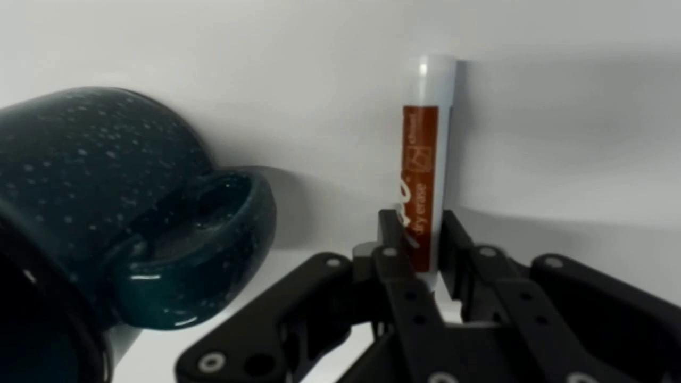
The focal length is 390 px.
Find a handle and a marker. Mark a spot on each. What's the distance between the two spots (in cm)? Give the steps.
Handle: at (234, 273), depth ≈ 13.2 cm
Marker: at (422, 159), depth ≈ 15.0 cm
Gap across the image ≈ 7.8 cm
Depth gap = 15.0 − 13.2 = 1.8 cm
Straight-line distance = √(gap across the image² + depth gap²) = √(7.8² + 1.8²) = 8.0 cm
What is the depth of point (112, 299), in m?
0.115
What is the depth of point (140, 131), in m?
0.149
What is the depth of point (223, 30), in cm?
15.5
